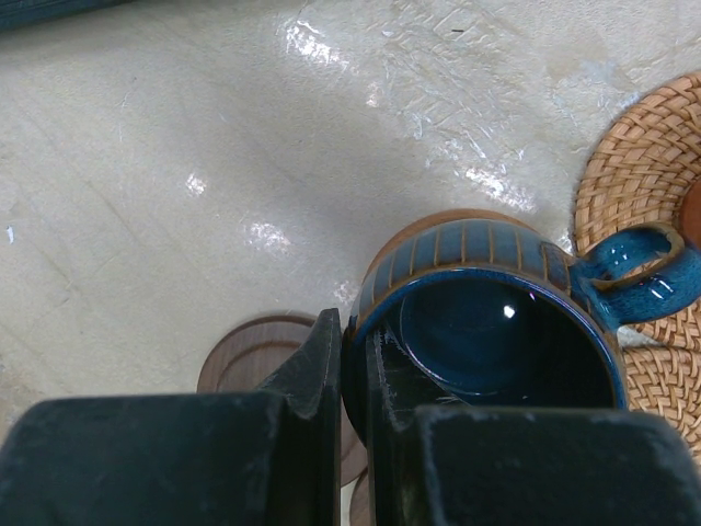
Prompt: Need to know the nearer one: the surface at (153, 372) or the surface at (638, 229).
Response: surface at (638, 229)

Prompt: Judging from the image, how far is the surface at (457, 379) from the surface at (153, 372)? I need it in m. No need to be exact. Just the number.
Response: 0.15

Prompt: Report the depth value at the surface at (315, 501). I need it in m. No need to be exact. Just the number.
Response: 0.07

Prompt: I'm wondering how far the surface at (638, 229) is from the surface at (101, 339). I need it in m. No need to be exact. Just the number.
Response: 0.23

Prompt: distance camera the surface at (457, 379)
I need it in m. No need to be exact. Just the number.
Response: 0.17

